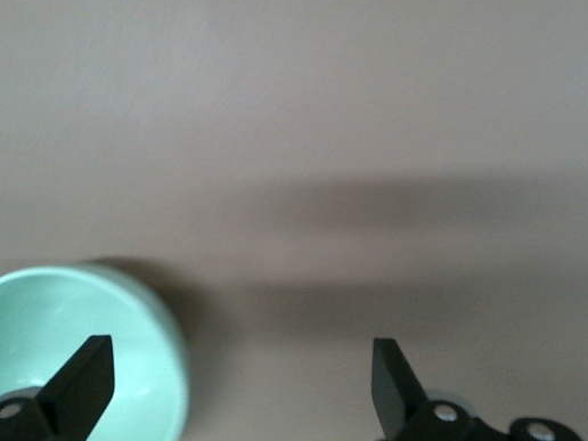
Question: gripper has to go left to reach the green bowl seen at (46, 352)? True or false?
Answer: true

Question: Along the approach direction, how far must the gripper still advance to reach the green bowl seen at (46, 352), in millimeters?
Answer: About 104mm along the axis.

